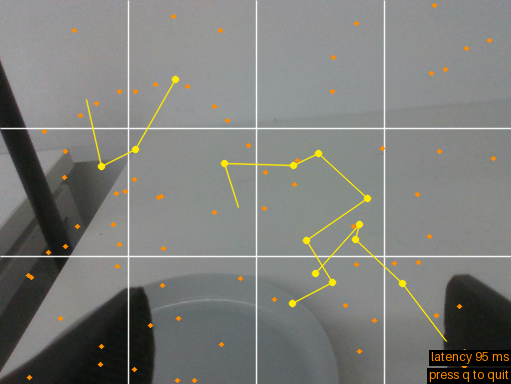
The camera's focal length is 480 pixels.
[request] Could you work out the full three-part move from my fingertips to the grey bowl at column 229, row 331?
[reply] left by 4.3cm; down by 13.3cm; forward by 16.5cm
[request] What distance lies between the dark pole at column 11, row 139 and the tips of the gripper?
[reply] 35.4cm
